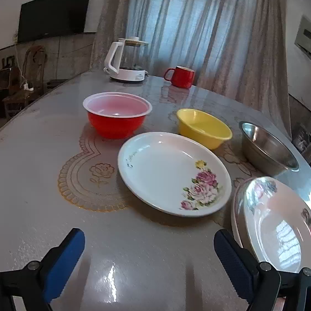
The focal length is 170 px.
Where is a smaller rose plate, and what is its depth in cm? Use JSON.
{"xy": [172, 171], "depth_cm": 23.8}
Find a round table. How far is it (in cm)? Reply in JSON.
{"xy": [11, 196], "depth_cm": 16.2}
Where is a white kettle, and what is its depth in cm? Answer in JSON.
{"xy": [126, 60], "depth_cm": 48.6}
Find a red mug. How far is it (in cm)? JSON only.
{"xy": [182, 76], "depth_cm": 58.5}
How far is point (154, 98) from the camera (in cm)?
45.7
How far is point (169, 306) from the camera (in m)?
0.122
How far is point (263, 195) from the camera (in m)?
0.203
